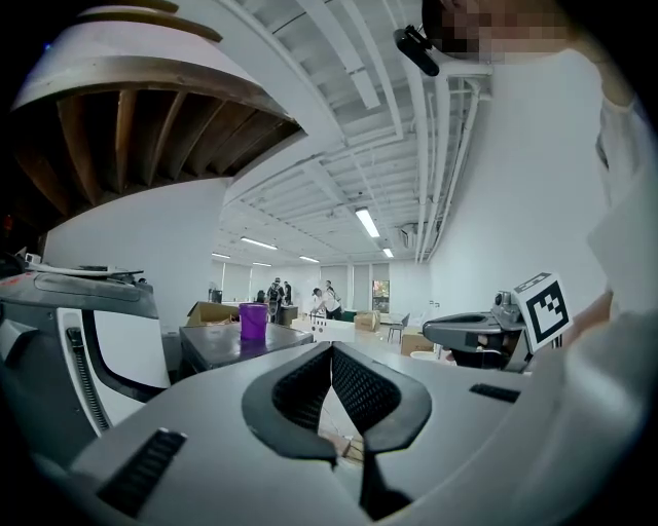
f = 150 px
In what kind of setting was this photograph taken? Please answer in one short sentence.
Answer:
The photograph was taken in a large indoor room with white walls and an exposed ceiling.
Can you tell how far the surface at (256, 167) is from the camera (metres)? Answer in a sentence.
Answer:
Relative to the camera, the surface at (256, 167) sits at a depth of 1.46 m.
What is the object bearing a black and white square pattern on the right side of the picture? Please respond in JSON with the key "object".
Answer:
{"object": "fiducial marker"}
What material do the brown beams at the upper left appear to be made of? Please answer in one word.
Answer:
Wood
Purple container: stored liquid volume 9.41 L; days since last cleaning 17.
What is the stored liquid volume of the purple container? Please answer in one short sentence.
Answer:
The stored liquid volume of the purple container is 9.41 L.
